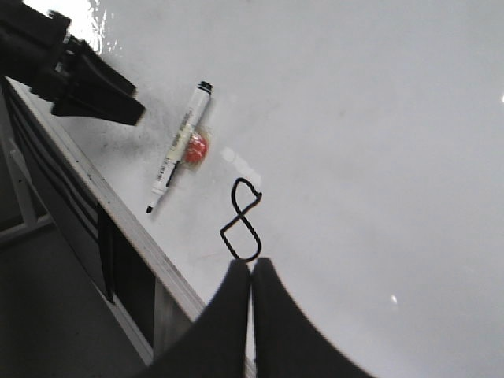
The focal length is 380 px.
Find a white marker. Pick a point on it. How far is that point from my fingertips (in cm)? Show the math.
Where the fingertips would meet: at (257, 285), depth ≈ 11.7 cm
White marker: at (200, 98), depth ≈ 36.9 cm
Ahead = object depth − fingertip depth = 36.9 − 11.7 = 25.2 cm
Right of the fingertips ≈ -5.3 cm
Down from the fingertips ≈ -11.0 cm
Distance = √(ahead² + right² + down²) = √(25.2² + (-5.3)² + (-11.0)²) = 28.0 cm
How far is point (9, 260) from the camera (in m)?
1.243
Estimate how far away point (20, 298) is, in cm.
117.4
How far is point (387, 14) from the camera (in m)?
0.318
